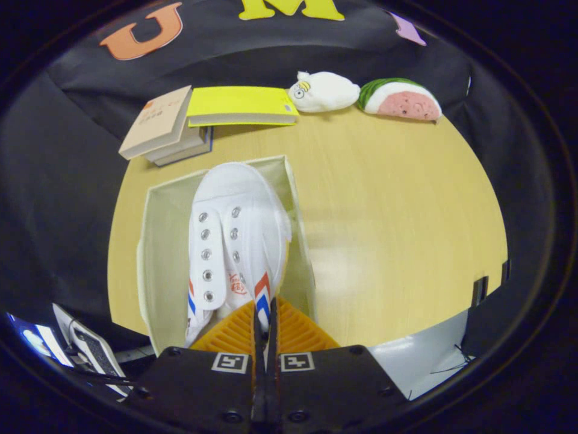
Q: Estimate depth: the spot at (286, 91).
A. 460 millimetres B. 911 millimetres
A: A
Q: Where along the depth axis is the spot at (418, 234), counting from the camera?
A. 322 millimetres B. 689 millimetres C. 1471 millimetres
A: A
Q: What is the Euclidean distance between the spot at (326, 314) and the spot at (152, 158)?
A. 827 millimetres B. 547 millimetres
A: B
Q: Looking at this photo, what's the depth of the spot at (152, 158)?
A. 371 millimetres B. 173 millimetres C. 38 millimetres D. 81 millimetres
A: A
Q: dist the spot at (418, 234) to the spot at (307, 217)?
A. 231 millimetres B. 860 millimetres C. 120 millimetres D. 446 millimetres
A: A
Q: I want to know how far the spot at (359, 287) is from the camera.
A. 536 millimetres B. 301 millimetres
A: B
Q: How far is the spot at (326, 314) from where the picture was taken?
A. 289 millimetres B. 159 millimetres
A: A
